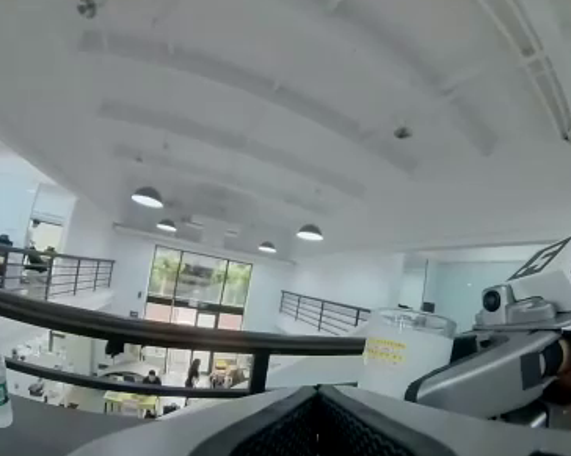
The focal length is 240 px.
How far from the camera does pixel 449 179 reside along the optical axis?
347.0cm

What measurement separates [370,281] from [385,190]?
2.04 m

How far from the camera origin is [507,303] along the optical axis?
0.446 feet

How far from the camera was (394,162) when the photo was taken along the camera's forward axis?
3885 mm

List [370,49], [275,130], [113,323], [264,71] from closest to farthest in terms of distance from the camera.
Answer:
[113,323]
[370,49]
[264,71]
[275,130]

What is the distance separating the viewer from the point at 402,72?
2325 millimetres

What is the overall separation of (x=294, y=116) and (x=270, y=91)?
547 millimetres

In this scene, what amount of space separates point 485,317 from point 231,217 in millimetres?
7078

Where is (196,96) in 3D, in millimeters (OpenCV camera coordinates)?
(-1416, -2092, 3555)

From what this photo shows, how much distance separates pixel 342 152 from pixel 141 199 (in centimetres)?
352.8

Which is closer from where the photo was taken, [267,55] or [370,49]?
[370,49]

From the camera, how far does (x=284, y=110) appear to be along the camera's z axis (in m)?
3.55

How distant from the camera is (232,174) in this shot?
17.724ft

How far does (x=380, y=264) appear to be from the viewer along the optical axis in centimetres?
487.5

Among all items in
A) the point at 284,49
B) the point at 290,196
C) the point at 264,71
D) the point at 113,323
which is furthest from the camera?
the point at 290,196

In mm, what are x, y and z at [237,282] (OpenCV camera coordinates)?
(-1615, 1794, 7728)

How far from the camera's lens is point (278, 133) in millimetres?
4109

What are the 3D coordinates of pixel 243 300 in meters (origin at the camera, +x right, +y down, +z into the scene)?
(-1.424, 2.374, 7.663)

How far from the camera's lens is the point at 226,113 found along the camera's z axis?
3844mm

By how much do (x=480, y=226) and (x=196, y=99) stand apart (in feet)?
15.64

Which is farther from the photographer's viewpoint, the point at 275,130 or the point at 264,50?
the point at 275,130

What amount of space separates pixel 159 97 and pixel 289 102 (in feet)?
7.13

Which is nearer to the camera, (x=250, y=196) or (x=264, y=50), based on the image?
(x=264, y=50)
